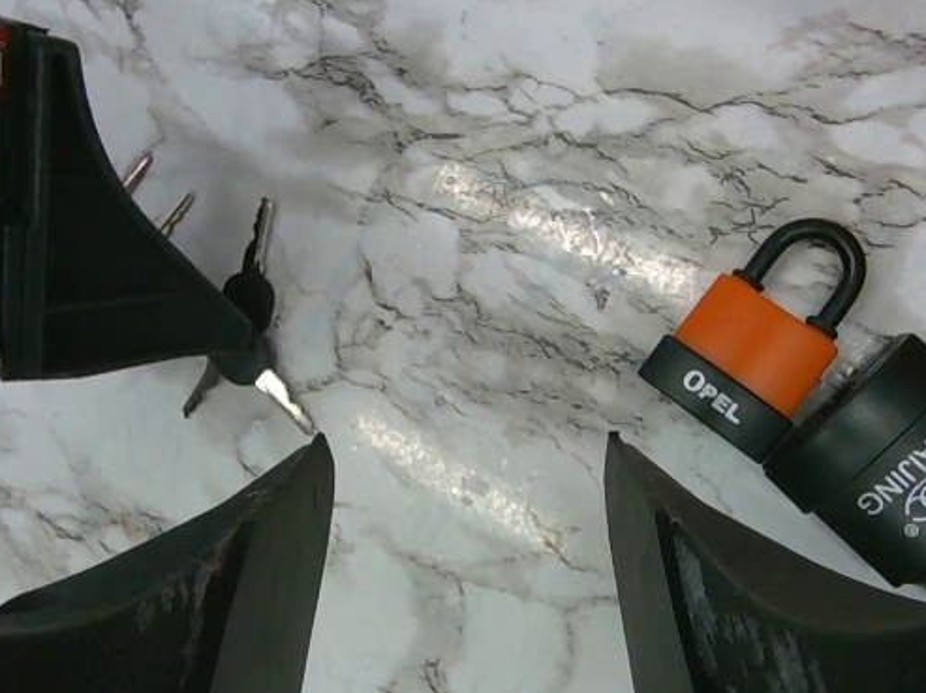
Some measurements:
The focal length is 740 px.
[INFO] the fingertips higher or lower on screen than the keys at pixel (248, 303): Lower
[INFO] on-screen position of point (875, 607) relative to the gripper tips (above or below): Below
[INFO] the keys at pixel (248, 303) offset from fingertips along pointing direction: 13 cm
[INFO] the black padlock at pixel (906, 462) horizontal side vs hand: Right
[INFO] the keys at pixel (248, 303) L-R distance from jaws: Left 9 cm
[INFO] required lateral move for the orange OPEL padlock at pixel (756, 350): Right
